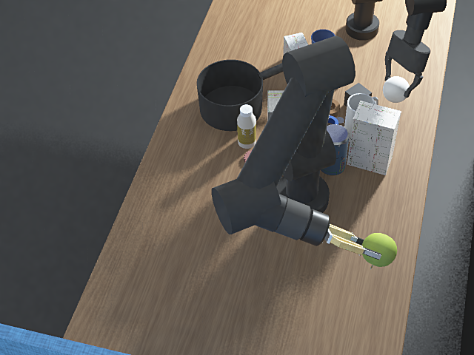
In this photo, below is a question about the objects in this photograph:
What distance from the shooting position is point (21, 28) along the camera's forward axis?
11.066 ft

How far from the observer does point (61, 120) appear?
9.952 ft

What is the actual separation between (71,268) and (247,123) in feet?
3.134

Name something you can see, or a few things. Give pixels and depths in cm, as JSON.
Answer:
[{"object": "box", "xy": [373, 137], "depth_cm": 189.2}, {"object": "bottle", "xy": [246, 127], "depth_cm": 198.2}]

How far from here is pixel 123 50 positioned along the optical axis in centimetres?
327.1

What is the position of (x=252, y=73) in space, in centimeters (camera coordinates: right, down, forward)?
(4.2, -27.2, 211.3)

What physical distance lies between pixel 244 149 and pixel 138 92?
1174mm

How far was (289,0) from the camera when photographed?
2408 millimetres

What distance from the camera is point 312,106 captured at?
5.048 feet

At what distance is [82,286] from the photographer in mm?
2575

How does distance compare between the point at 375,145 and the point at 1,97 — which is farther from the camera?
the point at 1,97

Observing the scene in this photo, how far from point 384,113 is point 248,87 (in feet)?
1.424

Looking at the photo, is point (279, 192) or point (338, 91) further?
point (338, 91)

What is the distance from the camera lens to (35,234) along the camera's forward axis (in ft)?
8.880

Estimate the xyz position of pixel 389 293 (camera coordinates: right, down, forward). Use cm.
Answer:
(33.5, 25.4, 176.9)

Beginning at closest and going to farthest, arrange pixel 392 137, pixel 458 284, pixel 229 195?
1. pixel 229 195
2. pixel 392 137
3. pixel 458 284

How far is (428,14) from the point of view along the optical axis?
1.884 m

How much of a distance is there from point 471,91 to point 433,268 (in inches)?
32.94
